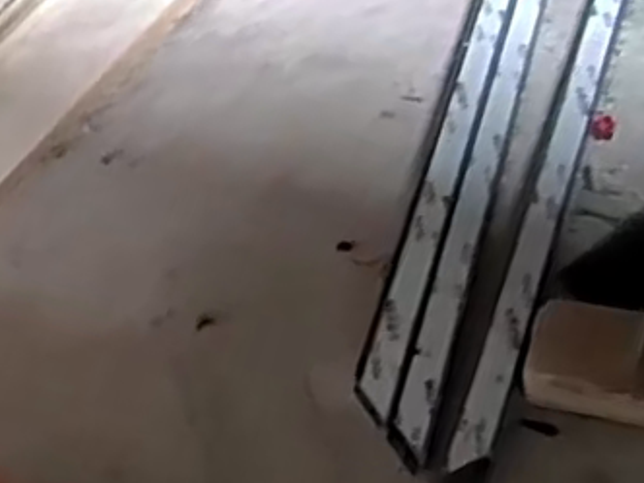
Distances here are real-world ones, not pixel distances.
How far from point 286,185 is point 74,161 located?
0.725 feet

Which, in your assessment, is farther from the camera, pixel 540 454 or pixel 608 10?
pixel 608 10

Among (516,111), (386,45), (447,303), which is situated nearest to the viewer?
(447,303)

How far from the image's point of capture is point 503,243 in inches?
36.89

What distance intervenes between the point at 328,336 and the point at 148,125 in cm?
34.9

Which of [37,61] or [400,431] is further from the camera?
[37,61]

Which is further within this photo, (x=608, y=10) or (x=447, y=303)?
(x=608, y=10)

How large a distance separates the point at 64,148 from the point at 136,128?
0.07 meters

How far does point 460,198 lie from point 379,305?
13.4cm

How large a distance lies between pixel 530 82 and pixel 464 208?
198 millimetres

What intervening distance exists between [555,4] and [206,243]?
46.7cm

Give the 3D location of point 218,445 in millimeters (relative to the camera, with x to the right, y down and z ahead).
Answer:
(-75, 148, 828)

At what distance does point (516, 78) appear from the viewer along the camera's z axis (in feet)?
3.50

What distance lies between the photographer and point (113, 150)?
110.2cm

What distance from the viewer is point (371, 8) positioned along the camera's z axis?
121.3 centimetres

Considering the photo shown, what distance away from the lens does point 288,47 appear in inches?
46.78

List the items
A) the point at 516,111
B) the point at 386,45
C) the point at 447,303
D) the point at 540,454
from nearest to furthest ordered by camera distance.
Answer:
the point at 540,454
the point at 447,303
the point at 516,111
the point at 386,45

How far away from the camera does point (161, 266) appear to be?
98.7 centimetres

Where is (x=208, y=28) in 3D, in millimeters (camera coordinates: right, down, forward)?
(-126, -238, 1231)

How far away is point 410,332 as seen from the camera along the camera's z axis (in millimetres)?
875

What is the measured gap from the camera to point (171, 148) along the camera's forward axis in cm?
109.0

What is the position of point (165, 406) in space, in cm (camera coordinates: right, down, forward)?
(-11.7, 12.4, 85.9)

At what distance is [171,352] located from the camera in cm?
88.5
